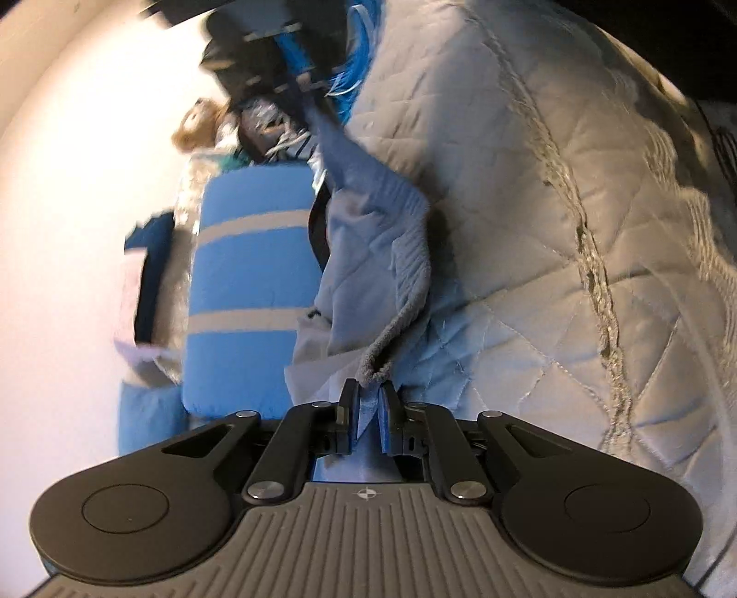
Please identify which of pixel <110, 389> and pixel <134, 69> is nearest the camera. Format: JSON
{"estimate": "pixel <110, 389>"}
Tell me the distance from the camera to pixel <274, 388>. Use centimeters. Format: JSON
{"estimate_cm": 57.7}
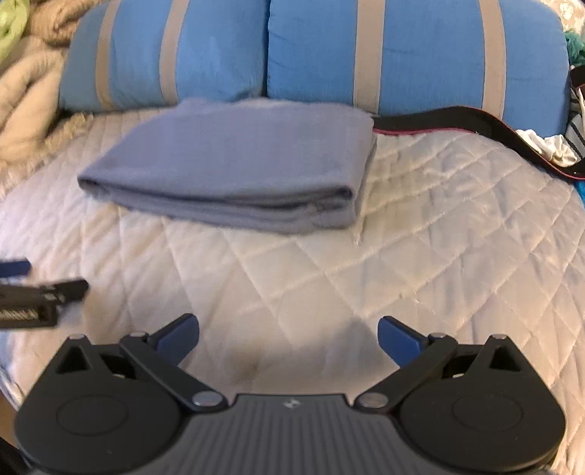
Please identify which of pixel <127, 48> and pixel <286, 141> is nearest the camera. Format: JSON
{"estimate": "pixel <286, 141>"}
Tell me the distance from the camera to pixel <388, 61>. Use centimeters. Format: JSON
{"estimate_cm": 35.5}
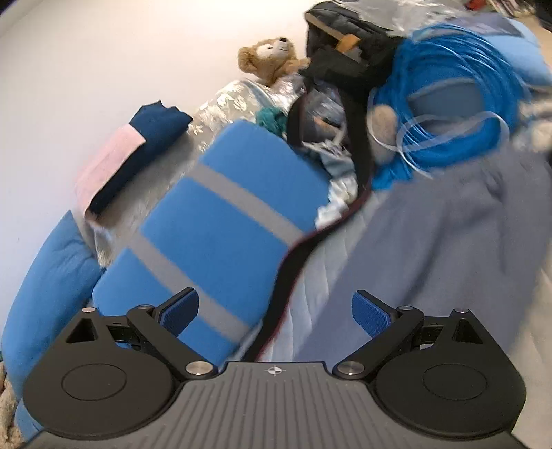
Please identify which of pixel <243, 313> and pixel <411, 273> is nearest the camera. Format: JSON
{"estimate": "pixel <411, 273>"}
Tell me the distance from the camera to pixel <133, 118>. Use centimeters. Format: JSON
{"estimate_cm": 55.2}
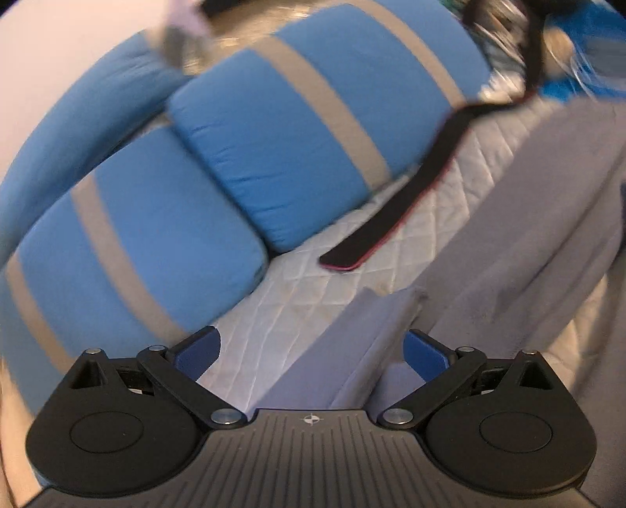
Please identify which of pixel <521, 304> and pixel <417, 403> is nearest the camera. Format: JSON
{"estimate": "pixel <417, 403>"}
Tell me the distance from the camera to pixel <553, 330>. Use centimeters. Format: JSON
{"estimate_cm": 14.9}
